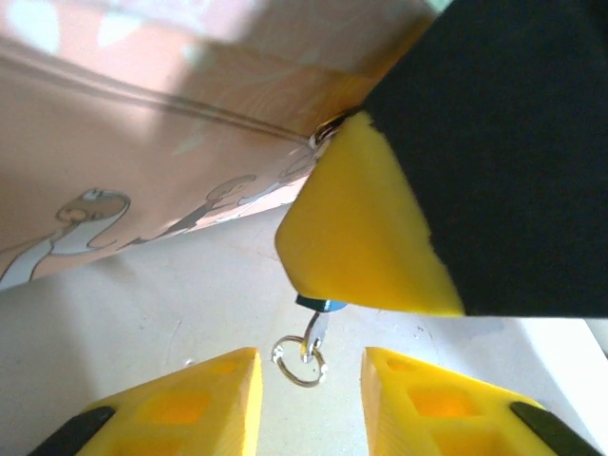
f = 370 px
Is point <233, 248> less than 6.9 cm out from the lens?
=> nope
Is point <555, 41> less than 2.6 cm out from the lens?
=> nope
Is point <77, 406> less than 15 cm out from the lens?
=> yep
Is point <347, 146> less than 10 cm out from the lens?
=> yep
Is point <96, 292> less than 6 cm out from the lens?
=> nope
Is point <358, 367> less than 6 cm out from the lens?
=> nope
